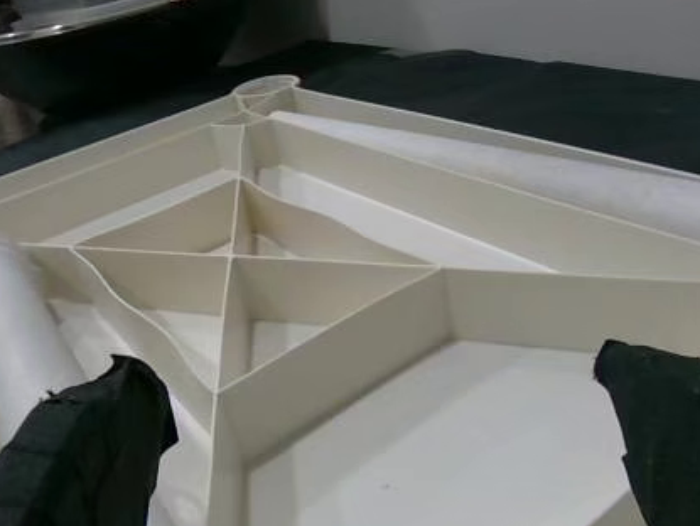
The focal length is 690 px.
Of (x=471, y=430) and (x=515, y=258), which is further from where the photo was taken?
(x=515, y=258)

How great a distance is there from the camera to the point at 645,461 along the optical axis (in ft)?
0.288

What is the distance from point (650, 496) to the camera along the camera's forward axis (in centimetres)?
8.7

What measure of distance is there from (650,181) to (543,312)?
0.081 metres

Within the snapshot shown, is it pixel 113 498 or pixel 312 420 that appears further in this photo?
pixel 312 420

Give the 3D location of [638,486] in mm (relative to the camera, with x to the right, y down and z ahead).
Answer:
(39, 30, 90)

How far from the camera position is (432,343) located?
269mm

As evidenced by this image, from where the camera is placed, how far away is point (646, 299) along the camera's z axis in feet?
0.790

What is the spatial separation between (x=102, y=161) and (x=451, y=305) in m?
0.303

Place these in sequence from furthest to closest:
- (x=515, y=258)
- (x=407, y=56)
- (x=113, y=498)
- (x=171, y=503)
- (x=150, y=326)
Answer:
(x=407, y=56), (x=515, y=258), (x=150, y=326), (x=171, y=503), (x=113, y=498)

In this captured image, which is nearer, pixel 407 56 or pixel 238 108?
pixel 238 108

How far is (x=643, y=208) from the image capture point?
0.278 m

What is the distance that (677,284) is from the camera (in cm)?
23.6

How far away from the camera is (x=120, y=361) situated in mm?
92

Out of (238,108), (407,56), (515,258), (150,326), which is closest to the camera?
(150,326)

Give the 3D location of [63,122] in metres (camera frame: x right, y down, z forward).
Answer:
(-0.304, -0.148, 0.728)

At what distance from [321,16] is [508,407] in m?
0.650

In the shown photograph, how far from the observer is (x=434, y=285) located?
268 mm

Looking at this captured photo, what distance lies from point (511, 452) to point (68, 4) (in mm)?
648

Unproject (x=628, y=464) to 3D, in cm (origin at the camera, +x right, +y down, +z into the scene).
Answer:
(3.8, 2.8, 9.3)

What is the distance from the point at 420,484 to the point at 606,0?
470mm

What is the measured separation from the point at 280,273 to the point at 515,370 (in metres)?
0.106

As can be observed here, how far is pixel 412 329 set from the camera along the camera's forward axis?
265 millimetres
